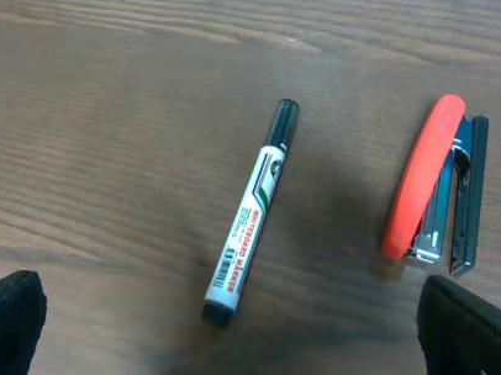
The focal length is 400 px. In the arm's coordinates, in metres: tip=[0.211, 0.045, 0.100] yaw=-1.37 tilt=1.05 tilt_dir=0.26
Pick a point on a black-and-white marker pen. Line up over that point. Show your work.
Black-and-white marker pen: pixel (221, 296)
Spot straight below the gripper: (245, 357)
Offset right in the picture ≈ -0.010 m
Offset up in the picture ≈ 0.025 m
Picture right, in the arm's axes = (cos(yaw), sin(yaw)) = (cos(-1.37), sin(-1.37)) = (0.199, -0.980)
Picture up, in the arm's axes = (-sin(yaw), cos(yaw)) = (0.980, 0.199)
Move = offset right × picture right + offset up × picture up = -0.010 × (0.199, -0.980) + 0.025 × (0.980, 0.199) = (0.023, 0.015) m
Target = tip + move = (0.211, 0.045) + (0.023, 0.015) = (0.234, 0.060) m
Length of the move = √(0.023² + 0.015²) = 0.027 m
Lined up already (within 0.02 m)? 0.027 ≥ 0.02, so no
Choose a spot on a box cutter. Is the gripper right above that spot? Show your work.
Box cutter: pixel (449, 151)
Spot straight below the gripper: (245, 357)
Offset right in the picture ≈ 0.113 m
Offset up in the picture ≈ 0.097 m
Picture right, in the arm's axes = (cos(yaw), sin(yaw)) = (cos(-1.37), sin(-1.37)) = (0.199, -0.980)
Picture up, in the arm's axes = (-sin(yaw), cos(yaw)) = (0.980, 0.199)
Move = offset right × picture right + offset up × picture up = 0.113 × (0.199, -0.980) + 0.097 × (0.980, 0.199) = (0.118, -0.091) m
Target = tip + move = (0.211, 0.045) + (0.118, -0.091) = (0.329, -0.046) m
Length of the move = √(0.118² + (-0.091)²) = 0.149 m
Lined up (within 0.02 m)? 0.149 ≥ 0.02, so no
